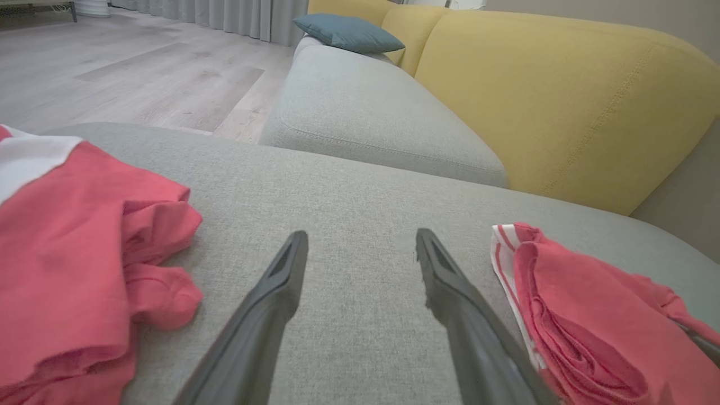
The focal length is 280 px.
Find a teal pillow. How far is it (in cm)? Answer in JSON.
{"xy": [348, 32], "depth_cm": 140.0}
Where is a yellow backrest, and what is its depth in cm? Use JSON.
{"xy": [562, 102], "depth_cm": 57.0}
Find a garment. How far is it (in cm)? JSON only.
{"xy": [590, 315], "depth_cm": 16.7}
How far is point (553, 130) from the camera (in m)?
0.583
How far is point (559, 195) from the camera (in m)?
0.601
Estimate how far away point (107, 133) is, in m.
0.299
